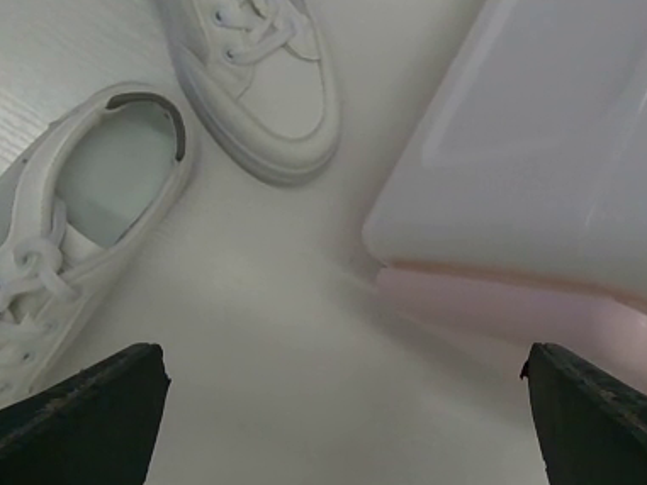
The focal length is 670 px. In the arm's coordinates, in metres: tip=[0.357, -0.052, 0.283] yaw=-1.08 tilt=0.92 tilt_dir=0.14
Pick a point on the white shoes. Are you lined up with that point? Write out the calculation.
White shoes: at (231, 29)
Where the gripper would land, going straight down: (179, 295)
Offset right in the image ≈ 0.020 m
Offset up in the image ≈ 0.139 m
Image right, in the arm's axes = (cos(yaw), sin(yaw)) = (cos(-1.08), sin(-1.08)) = (0.471, -0.882)
Image up, in the arm's axes = (-sin(yaw), cos(yaw)) = (0.882, 0.471)
Move = offset right × image right + offset up × image up = 0.020 × (0.471, -0.882) + 0.139 × (0.882, 0.471) = (0.132, 0.048) m
New position = tip + move = (0.357, -0.052) + (0.132, 0.048) = (0.489, -0.004) m
Distance to move = √(0.132² + 0.048²) = 0.140 m
Lined up (within 0.02 m)? 0.140 ≥ 0.02, so no
